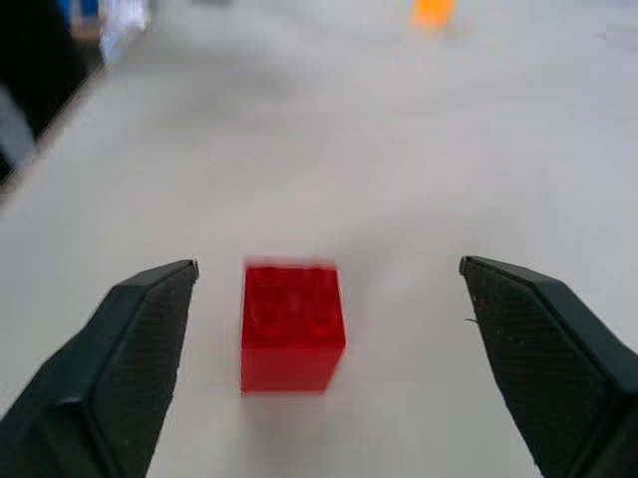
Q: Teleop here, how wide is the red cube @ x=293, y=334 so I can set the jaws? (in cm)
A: roughly 3.1 cm
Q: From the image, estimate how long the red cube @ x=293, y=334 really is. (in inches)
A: Approximately 1.8 in.
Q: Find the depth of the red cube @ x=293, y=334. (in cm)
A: Approximately 11.8 cm.
